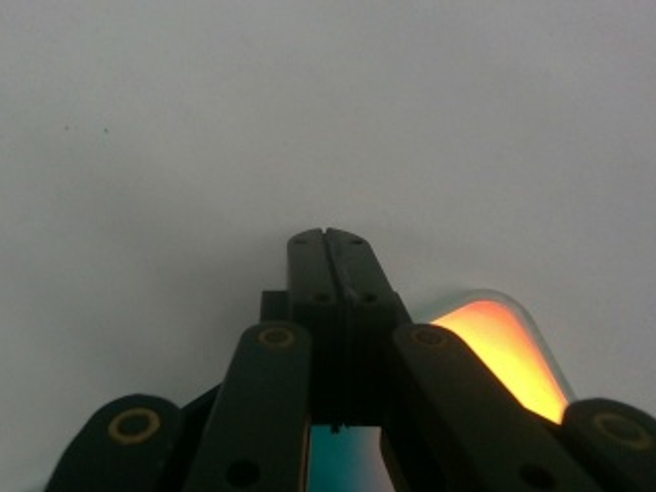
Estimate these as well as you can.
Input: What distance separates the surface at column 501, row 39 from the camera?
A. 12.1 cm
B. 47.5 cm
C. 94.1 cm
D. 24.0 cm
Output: A
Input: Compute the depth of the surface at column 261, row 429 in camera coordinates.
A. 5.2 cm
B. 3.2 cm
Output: A
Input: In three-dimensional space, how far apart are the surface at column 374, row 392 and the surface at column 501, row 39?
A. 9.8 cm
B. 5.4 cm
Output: A
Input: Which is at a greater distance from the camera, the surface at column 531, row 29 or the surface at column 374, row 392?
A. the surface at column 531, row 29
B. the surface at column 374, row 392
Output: A
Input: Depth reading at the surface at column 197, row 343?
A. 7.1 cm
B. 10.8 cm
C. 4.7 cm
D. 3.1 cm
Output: B
